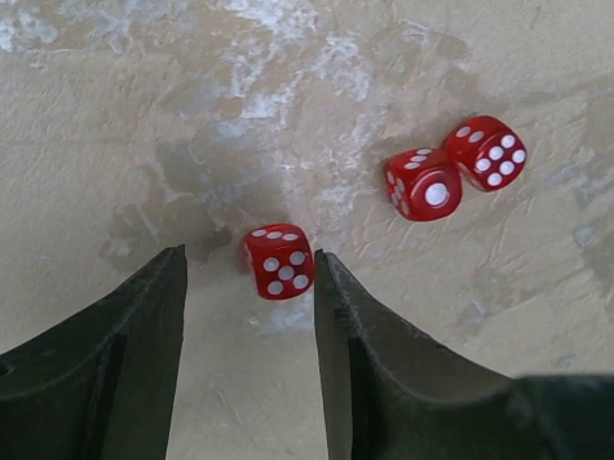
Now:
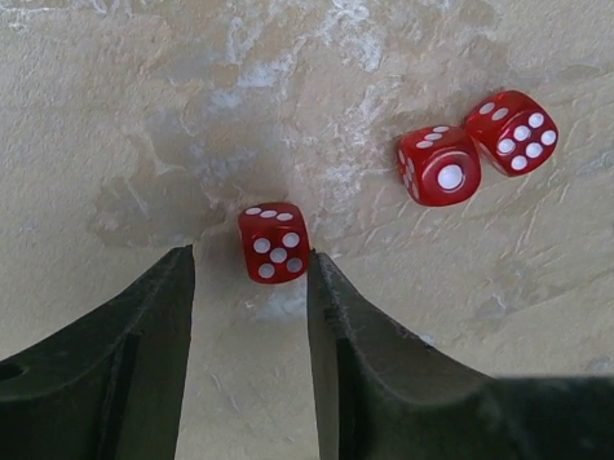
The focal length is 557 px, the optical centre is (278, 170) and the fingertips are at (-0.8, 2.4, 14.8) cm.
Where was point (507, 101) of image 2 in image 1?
[481, 125]
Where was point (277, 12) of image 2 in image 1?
[277, 49]
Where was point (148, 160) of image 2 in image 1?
[158, 189]
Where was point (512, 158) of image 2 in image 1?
[488, 175]
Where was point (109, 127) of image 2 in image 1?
[122, 158]
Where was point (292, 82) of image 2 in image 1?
[291, 112]
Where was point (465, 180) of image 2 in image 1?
[449, 196]
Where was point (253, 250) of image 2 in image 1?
[263, 269]
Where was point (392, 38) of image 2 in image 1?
[378, 71]
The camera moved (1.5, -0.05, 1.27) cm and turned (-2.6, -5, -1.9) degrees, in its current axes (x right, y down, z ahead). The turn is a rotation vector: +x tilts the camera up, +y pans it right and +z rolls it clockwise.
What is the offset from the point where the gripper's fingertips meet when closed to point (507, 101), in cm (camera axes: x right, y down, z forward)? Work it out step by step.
In image 1: (481, 125)
Lens distortion: small
Corrected for the turn = (481, 125) rotated by (2.6, 5, 1.9) degrees = (541, 105)
Shift in x = 541 − 507 = 34 px
Pixels from centre = 541 − 278 = 263 px
Depth = (focal length × move right − pixels from centre × move ahead) ÷ shift = (557 × 1.5 − 263 × 1.27) ÷ 34 = (835.5 − 334.01) ÷ 34 = 501.49 ÷ 34 = 14.7 cm
Right of the camera = (x − centre x) × depth ÷ focal length = (507 − 278) × 14.7 ÷ 557 = 6.0 cm
Down from the camera = (y − centre y) × depth ÷ focal length = (101 − 170) × 14.7 ÷ 557 = -1.8 cm
Offset = (right, down, depth) − fingertips = (6.0, -1.8, 14.7) − (-0.8, 2.4, 14.8) = (6.8, -4.2, -0.1) cm
Would closing now pinch that exact spot? no
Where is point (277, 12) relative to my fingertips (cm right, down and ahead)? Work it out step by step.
In image 1: (277, 49)
Lens distortion: small
Corrected for the turn = (277, 49) rotated by (2.6, 5, 1.9) degrees = (330, 23)
Shift in x = 330 − 277 = 53 px
Pixels from centre = 330 − 278 = 52 px
Depth = (focal length × move right − pixels from centre × move ahead) ÷ shift = (557 × 1.5 − 52 × 1.27) ÷ 53 = (835.5 − 66.04) ÷ 53 = 769.46 ÷ 53 = 14.5 cm
Right of the camera = (x − centre x) × depth ÷ focal length = (277 − 278) × 14.5 ÷ 557 = 0.0 cm
Down from the camera = (y − centre y) × depth ÷ focal length = (12 − 170) × 14.5 ÷ 557 = -4.1 cm
Offset = (right, down, depth) − fingertips = (0.0, -4.1, 14.5) − (-0.8, 2.4, 14.8) = (0.8, -6.5, -0.3) cm
Would closing now pinch that exact spot? no
